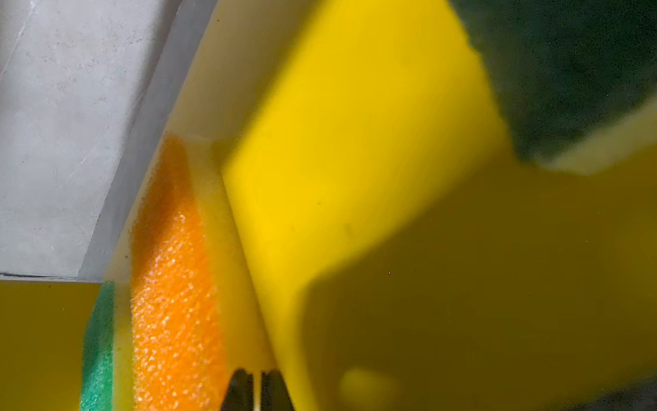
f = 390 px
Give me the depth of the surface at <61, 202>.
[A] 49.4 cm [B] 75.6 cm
[A] 49.4 cm
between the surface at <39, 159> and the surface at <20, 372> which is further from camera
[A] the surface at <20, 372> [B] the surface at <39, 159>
[B] the surface at <39, 159>
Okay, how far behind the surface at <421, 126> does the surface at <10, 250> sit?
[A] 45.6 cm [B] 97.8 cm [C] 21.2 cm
[A] 45.6 cm
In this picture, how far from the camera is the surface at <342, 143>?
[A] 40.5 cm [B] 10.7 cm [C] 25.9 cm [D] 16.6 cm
[B] 10.7 cm
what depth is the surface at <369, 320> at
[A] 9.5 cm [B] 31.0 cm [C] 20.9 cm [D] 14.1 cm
[A] 9.5 cm
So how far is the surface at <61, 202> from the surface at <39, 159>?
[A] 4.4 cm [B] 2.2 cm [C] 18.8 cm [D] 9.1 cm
[D] 9.1 cm
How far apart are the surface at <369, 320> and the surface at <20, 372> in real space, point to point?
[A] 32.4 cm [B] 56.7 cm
[A] 32.4 cm
